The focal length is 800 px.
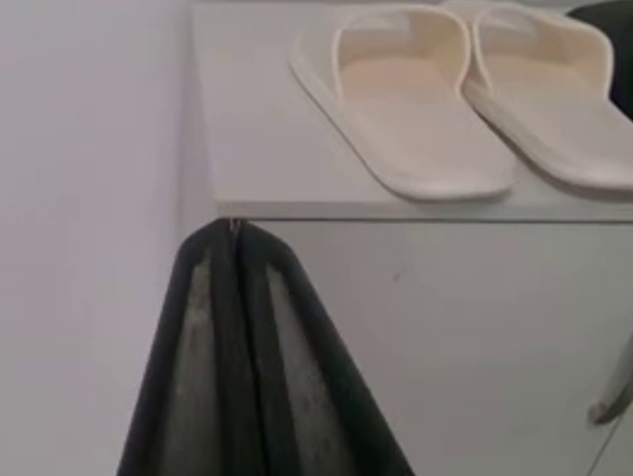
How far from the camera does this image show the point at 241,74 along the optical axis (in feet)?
1.46

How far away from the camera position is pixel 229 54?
468 millimetres

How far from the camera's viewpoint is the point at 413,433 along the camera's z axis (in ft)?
1.47

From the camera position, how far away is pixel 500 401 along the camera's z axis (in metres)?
0.45

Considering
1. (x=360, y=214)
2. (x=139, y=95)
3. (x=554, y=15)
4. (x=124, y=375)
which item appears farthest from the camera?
(x=124, y=375)

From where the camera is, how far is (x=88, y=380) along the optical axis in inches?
28.10

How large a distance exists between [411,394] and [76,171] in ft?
1.05

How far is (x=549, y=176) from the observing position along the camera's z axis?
1.289 feet

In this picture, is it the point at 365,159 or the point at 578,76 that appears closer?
the point at 365,159

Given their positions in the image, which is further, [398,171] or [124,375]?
[124,375]

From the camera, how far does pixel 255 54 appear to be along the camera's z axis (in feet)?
1.55

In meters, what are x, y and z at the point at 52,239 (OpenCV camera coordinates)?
(-0.218, 0.001, 0.623)

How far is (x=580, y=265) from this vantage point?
401mm

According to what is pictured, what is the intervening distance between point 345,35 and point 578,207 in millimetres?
139

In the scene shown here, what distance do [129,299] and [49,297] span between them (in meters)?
0.07

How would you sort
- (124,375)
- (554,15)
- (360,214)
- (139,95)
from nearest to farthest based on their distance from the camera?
1. (360,214)
2. (554,15)
3. (139,95)
4. (124,375)

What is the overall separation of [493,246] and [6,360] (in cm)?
48.4

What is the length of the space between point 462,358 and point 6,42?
0.37 metres

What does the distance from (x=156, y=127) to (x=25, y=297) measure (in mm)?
195

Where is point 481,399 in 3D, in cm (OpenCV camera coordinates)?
(8.6, 8.8, 44.3)

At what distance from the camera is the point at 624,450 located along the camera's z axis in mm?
495

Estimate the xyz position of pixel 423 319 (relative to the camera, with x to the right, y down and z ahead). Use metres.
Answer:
(0.050, 0.040, 0.398)

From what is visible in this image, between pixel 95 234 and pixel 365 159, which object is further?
pixel 95 234
